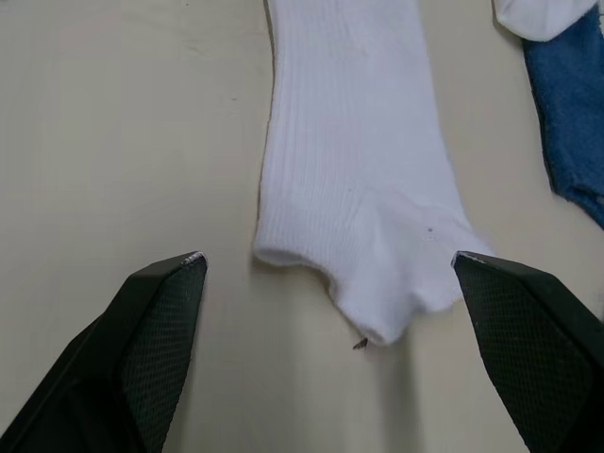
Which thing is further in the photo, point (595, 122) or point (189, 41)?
point (595, 122)

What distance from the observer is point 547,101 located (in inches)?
7.93

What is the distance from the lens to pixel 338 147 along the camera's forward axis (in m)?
0.135

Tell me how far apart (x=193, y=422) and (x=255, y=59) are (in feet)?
0.376

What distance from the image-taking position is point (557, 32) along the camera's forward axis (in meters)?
0.209

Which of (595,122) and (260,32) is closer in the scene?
(260,32)

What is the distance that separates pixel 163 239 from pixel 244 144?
40 mm

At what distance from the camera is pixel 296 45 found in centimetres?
13.8

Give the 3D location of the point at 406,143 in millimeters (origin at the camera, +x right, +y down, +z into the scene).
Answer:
(43, -33, 152)

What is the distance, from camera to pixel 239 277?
0.358 feet

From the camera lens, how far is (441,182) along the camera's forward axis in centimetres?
15.6

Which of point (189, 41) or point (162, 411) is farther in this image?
point (189, 41)

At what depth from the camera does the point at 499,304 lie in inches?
3.15

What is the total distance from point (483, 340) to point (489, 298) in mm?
10

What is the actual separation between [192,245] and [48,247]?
1.38 inches

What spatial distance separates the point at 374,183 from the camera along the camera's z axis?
0.455 feet

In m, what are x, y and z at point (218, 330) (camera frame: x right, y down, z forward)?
(-0.023, 0.030, 0.103)

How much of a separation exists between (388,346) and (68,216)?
105mm

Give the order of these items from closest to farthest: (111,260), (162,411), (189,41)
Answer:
(162,411), (111,260), (189,41)

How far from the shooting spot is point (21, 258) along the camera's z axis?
8.8 cm

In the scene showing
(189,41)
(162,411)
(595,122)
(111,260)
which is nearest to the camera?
(162,411)

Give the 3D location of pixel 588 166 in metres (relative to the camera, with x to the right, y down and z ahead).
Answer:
(0.156, -0.032, 0.198)

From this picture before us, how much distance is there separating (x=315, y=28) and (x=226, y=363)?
0.125m
